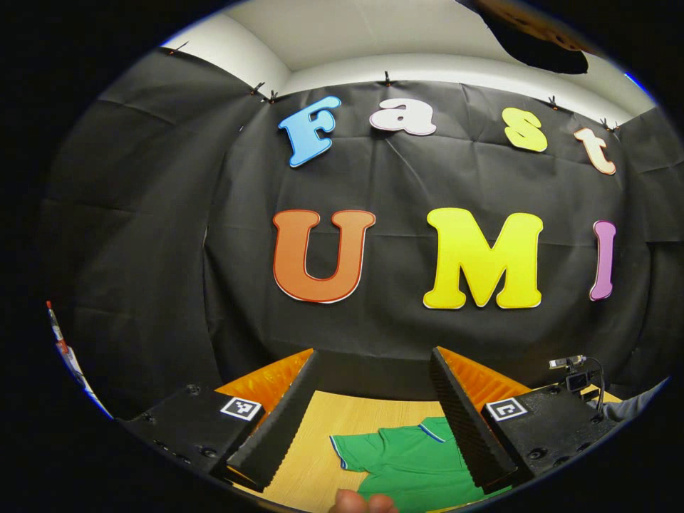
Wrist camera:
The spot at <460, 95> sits 551 mm from the camera.
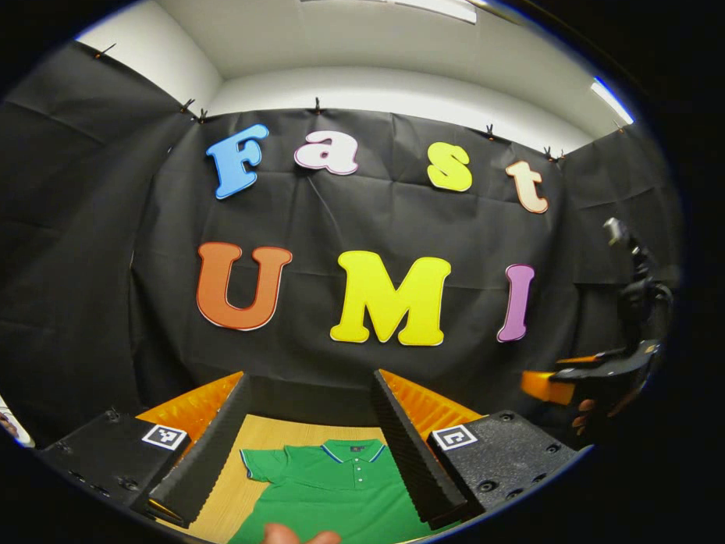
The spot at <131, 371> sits 491 mm from the camera.
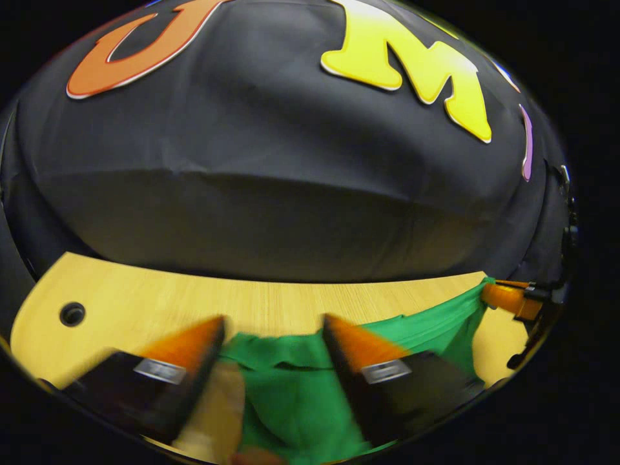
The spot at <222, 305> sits 223 mm from the camera.
